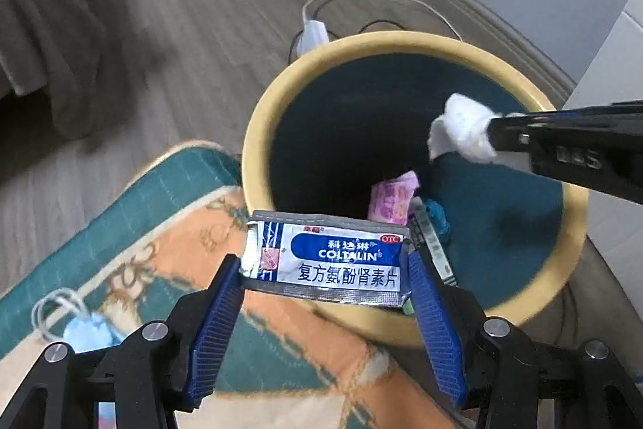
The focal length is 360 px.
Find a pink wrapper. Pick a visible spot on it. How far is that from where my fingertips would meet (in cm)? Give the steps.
Where the fingertips would meet: pixel (328, 264), depth ~ 13.1 cm
Pink wrapper: pixel (393, 195), depth ~ 38.5 cm
Ahead = object depth - fingertip depth = 38.5 - 13.1 = 25.4 cm
Right of the fingertips ~ 7.0 cm
Down from the fingertips ~ -0.8 cm
Total distance = sqrt(ahead**2 + right**2 + down**2) = sqrt(25.4**2 + 7.0**2 + (-0.8)**2) = 26.4 cm
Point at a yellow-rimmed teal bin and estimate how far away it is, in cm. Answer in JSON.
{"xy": [264, 112], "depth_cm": 25.4}
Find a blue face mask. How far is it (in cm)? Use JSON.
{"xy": [86, 325], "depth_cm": 19.2}
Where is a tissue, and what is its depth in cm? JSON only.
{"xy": [462, 134], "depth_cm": 20.8}
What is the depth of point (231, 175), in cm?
27.6
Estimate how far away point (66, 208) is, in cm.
50.2
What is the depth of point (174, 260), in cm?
22.4
